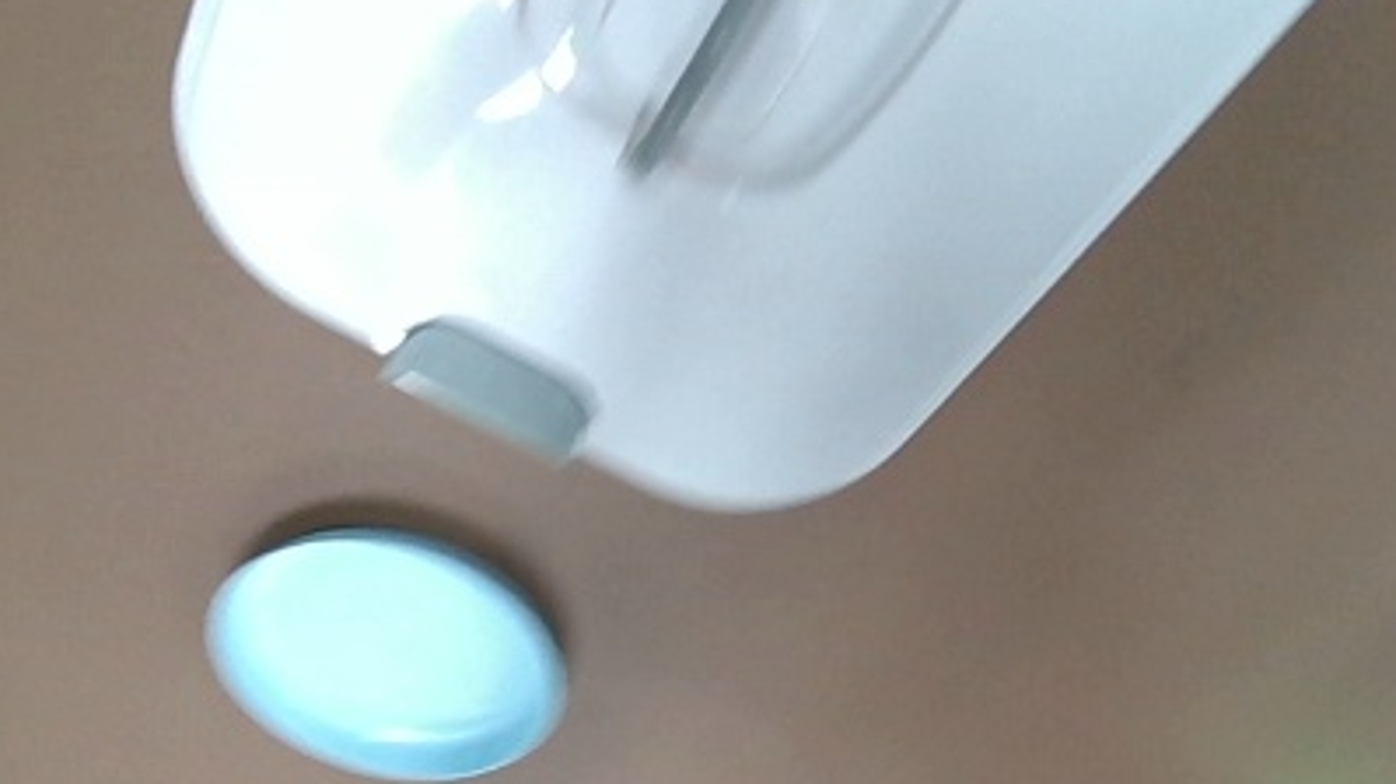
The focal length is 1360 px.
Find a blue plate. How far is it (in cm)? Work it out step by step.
Location: (386, 652)
Endpoints: (211, 654), (561, 654)
Apparent size = 561 − 211 = 350 px
Actual size ≈ 20.2 cm
Depth = focal length × actual size ÷ apparent size = 1360 × 20.2 ÷ 350 = 78.5 cm
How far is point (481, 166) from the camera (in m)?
0.380
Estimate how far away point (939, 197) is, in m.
0.371
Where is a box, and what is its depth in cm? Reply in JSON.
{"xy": [904, 113], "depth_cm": 35.4}
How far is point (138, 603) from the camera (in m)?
0.758
